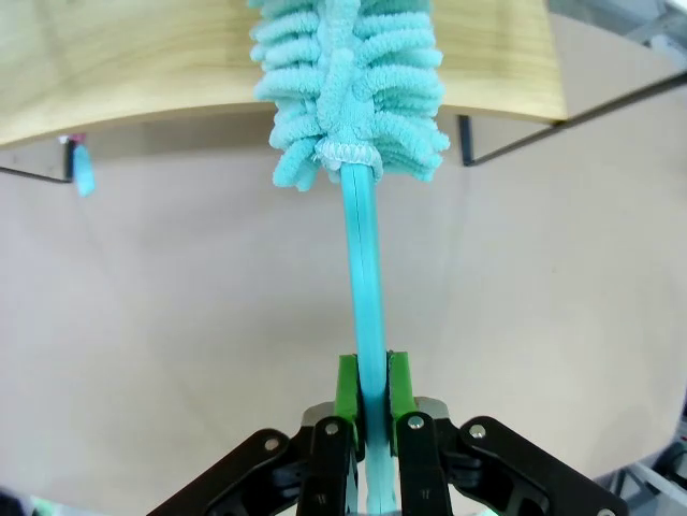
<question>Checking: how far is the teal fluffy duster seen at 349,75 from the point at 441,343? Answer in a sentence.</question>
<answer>The teal fluffy duster seen at 349,75 and the point at 441,343 are 300 mm apart.</answer>
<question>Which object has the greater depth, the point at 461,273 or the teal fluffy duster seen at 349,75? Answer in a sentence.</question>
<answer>As for the point at 461,273 and the teal fluffy duster seen at 349,75, the farther away is the point at 461,273.</answer>
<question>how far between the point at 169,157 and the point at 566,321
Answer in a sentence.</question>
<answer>The straight-line distance between the point at 169,157 and the point at 566,321 is 444 mm.</answer>
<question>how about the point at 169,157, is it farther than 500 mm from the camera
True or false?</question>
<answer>false</answer>
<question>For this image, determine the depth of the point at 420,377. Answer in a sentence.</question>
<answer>The depth of the point at 420,377 is 371 mm.</answer>
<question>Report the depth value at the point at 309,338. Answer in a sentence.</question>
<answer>In camera coordinates, the point at 309,338 has a depth of 354 mm.</answer>
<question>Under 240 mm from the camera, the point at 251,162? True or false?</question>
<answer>false</answer>
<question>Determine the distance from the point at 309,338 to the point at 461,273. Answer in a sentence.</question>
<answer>As the crow flies, the point at 309,338 to the point at 461,273 is 157 mm.</answer>
